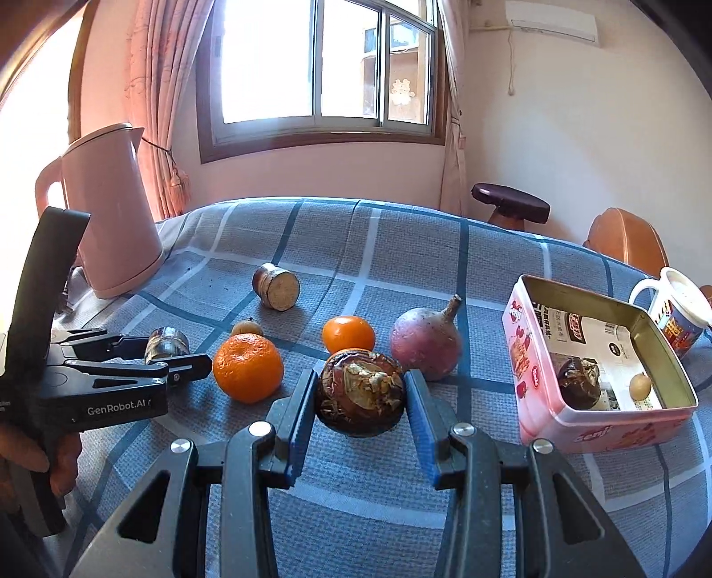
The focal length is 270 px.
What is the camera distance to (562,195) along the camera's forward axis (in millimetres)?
1629

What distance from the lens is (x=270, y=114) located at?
3.354ft

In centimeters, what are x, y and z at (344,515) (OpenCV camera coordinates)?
(-0.7, 10.8, 11.1)

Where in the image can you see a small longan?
(640, 386)

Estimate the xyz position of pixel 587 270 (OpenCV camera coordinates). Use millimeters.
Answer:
(279, -43, 245)

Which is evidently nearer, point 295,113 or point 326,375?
point 326,375

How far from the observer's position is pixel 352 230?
12.16 inches

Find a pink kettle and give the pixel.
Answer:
(106, 208)

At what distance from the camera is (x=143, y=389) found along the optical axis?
97mm

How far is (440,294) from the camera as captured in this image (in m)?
0.271

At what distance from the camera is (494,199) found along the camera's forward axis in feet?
5.157

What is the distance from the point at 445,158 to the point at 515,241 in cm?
211.0

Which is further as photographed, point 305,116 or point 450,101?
point 450,101

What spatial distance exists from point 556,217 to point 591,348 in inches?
88.21

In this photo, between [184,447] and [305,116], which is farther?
[305,116]

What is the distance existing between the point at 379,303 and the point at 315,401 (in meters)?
0.163

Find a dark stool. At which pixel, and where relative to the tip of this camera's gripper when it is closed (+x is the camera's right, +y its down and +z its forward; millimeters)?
(509,206), offset (1004, -707, 1412)

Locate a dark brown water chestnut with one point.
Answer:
(359, 396)

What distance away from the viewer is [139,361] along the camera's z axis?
0.566 ft

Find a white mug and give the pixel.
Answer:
[676,311]

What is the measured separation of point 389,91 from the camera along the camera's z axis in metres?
1.407

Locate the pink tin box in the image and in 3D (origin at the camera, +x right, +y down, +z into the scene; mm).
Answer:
(552,428), at (110, 70, 116)

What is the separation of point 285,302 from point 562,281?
30.4 cm
